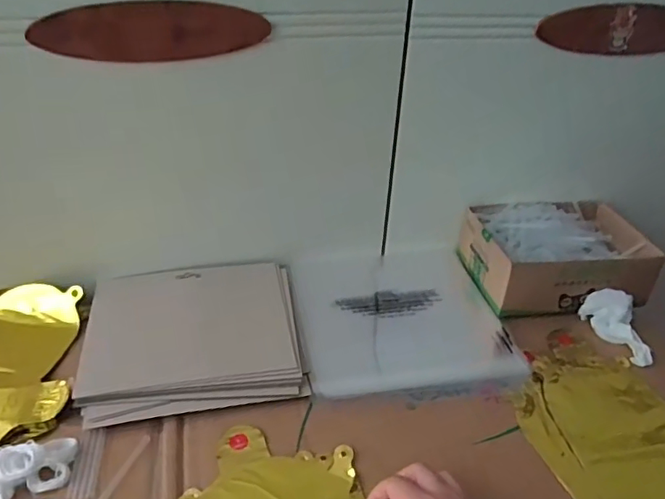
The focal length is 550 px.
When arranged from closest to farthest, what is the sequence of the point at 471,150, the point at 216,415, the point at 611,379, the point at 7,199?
the point at 216,415
the point at 611,379
the point at 7,199
the point at 471,150

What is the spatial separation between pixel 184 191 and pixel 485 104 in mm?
506

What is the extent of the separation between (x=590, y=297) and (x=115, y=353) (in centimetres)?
50.5

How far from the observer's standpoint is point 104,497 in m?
0.42

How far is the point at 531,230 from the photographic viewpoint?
60.9 centimetres

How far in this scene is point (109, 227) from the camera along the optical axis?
0.72 m

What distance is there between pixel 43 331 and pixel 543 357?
501 millimetres

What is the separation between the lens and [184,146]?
757mm

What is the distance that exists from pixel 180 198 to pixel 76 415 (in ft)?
1.20

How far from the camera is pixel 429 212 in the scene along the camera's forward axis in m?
1.02

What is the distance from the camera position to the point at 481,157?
951 mm

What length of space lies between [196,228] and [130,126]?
15.9 centimetres

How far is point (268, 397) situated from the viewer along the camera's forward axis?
0.49m

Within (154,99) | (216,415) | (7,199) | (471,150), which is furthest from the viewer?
(471,150)

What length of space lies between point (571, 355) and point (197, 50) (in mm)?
467

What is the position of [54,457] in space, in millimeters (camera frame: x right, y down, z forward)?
(-218, 163, 433)

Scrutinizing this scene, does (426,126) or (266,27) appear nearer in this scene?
(266,27)

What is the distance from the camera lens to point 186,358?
23.25 inches

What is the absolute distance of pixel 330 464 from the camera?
0.45 m

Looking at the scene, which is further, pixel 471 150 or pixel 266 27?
pixel 471 150

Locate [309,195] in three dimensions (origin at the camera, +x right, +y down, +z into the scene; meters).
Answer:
(-0.032, -0.075, 0.764)

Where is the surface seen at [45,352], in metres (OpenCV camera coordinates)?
(-0.279, 0.100, 0.537)

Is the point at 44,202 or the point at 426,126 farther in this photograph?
the point at 426,126
